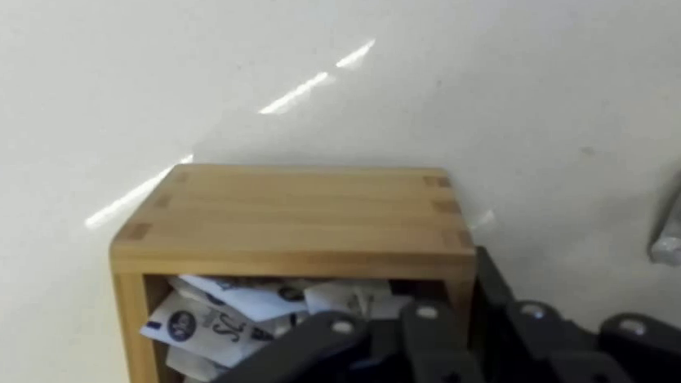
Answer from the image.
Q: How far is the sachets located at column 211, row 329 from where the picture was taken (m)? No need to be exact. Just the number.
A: 0.15
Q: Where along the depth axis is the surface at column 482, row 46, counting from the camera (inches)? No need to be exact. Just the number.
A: 7
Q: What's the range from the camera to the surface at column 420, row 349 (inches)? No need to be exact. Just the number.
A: 4
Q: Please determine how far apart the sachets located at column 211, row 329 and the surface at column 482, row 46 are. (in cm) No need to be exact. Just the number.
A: 12
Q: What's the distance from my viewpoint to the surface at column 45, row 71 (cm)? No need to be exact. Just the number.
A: 20
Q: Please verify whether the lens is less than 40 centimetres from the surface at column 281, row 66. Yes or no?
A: yes
